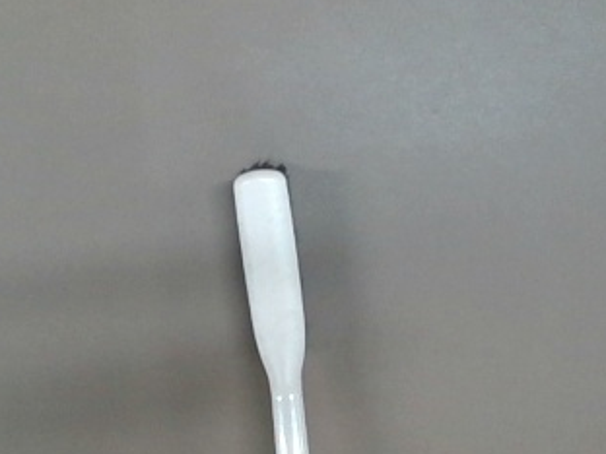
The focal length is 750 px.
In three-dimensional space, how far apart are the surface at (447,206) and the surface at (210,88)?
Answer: 20.1 cm
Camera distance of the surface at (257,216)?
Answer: 52.9 cm
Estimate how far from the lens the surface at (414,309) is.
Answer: 58.4 cm
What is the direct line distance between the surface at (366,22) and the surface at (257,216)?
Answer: 17.0 cm
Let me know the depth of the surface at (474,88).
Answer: 56.8 cm
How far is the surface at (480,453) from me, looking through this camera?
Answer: 59.3 cm
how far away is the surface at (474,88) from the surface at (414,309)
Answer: 17.5 cm
